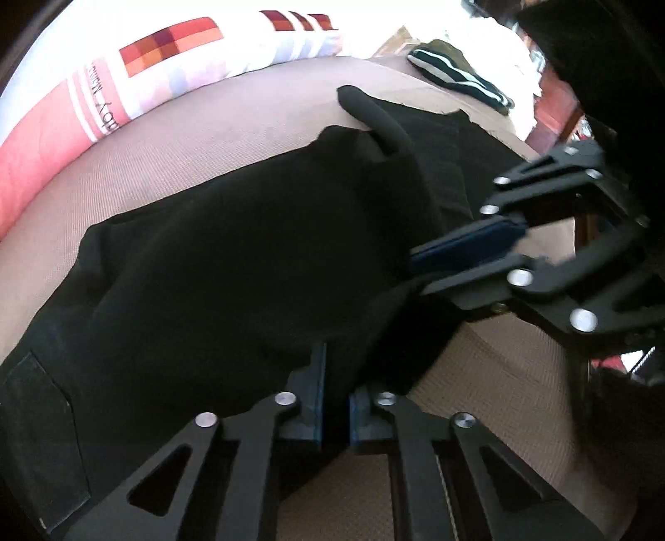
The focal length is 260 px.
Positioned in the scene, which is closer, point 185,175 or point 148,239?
point 148,239

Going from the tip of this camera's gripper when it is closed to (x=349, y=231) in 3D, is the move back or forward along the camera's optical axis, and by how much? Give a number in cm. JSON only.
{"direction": "forward", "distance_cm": 3.6}

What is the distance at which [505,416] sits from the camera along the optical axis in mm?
122

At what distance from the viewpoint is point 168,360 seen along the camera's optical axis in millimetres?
109

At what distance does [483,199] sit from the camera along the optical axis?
21.8 cm

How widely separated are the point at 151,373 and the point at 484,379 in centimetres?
19.6

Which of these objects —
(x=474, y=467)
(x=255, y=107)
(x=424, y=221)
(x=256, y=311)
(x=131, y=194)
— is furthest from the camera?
(x=255, y=107)

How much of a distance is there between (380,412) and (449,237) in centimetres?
8.6

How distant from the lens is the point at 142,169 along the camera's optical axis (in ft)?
0.657

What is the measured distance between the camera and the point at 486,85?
0.497 meters

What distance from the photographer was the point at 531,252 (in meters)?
0.195

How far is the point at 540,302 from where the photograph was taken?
0.061 m

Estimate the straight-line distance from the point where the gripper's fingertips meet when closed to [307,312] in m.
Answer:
0.024

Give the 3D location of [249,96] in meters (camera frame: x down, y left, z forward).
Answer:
(-0.272, 0.123, 0.291)

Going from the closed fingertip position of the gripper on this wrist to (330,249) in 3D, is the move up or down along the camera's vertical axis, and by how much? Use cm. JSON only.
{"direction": "up", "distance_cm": 5.5}

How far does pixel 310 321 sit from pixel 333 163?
0.436 ft

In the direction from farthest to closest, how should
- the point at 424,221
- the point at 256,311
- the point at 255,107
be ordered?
1. the point at 255,107
2. the point at 424,221
3. the point at 256,311

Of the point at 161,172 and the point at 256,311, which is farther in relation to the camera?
the point at 161,172

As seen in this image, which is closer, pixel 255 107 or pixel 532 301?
pixel 532 301

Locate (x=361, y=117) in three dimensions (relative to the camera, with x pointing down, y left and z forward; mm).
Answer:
(-187, -33, 250)

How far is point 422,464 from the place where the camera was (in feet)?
0.153

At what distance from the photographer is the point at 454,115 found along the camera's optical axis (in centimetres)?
32.1

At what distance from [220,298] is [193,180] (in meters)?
0.134

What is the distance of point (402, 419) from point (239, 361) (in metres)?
0.085

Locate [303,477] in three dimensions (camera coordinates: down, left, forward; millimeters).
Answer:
(98, 15, 100)

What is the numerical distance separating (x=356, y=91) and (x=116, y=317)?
366 mm

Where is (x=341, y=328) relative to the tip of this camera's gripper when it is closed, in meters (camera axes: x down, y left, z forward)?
(-0.010, -0.005, 0.003)
